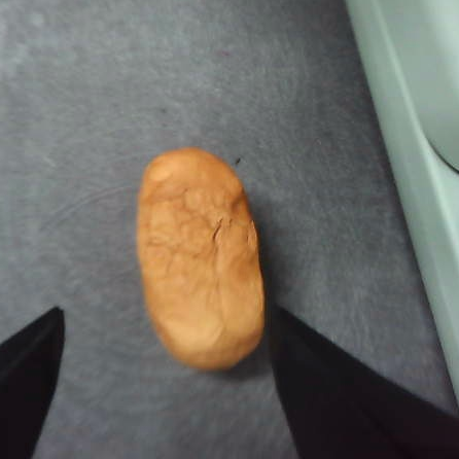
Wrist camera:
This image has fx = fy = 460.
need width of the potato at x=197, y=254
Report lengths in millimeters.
47
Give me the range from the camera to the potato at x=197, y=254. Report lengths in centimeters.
18.2
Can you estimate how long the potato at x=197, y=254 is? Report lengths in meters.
0.093
